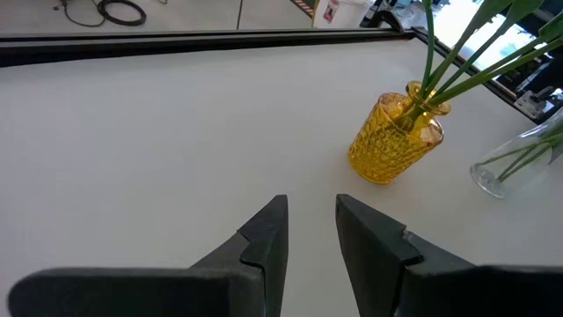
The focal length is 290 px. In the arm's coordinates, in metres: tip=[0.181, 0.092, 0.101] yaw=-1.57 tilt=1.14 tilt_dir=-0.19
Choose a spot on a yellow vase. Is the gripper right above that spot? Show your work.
Yellow vase: pixel (393, 139)
Going straight down, the gripper lands at: (235, 300)
Offset right in the image ≈ 0.118 m
Offset up in the image ≈ 0.134 m
Image right, in the arm's axes = (cos(yaw), sin(yaw)) = (cos(-1.57), sin(-1.57)) = (0.001, -1.000)
Image up, in the arm's axes = (-sin(yaw), cos(yaw)) = (1.000, 0.001)
Move = offset right * image right + offset up * image up = 0.118 * (0.001, -1.000) + 0.134 * (1.000, 0.001) = (0.134, -0.118) m
Target = tip + move = (0.181, 0.092) + (0.134, -0.118) = (0.315, -0.026) m
Distance to move = sqrt(0.134^2 + (-0.118)^2) = 0.179 m
Lined up (within 0.02 m)? 0.179 >= 0.02, so no
